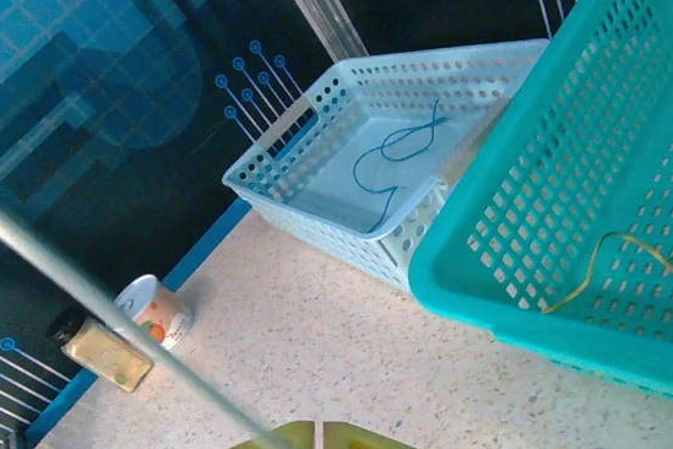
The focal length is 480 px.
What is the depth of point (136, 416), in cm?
49.1
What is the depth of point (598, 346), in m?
0.166
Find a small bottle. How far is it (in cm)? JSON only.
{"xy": [81, 337], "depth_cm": 48.0}
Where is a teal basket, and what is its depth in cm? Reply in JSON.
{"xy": [593, 152], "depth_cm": 30.9}
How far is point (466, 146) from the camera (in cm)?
32.4
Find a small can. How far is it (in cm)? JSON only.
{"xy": [155, 307], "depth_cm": 50.9}
